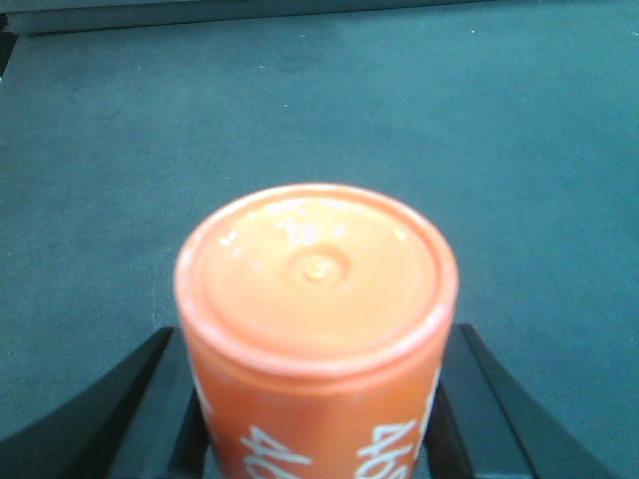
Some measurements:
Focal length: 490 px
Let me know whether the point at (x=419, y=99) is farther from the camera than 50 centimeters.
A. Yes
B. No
A
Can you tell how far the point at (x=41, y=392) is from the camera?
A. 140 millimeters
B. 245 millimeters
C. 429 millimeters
C
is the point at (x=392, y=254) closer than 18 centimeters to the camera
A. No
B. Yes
B
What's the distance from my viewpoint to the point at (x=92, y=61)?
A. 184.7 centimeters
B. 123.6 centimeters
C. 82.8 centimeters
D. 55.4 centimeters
C
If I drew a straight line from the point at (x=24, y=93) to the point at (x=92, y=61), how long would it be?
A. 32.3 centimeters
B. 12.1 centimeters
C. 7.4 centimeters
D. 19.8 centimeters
B
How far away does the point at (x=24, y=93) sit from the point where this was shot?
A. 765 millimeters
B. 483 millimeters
A
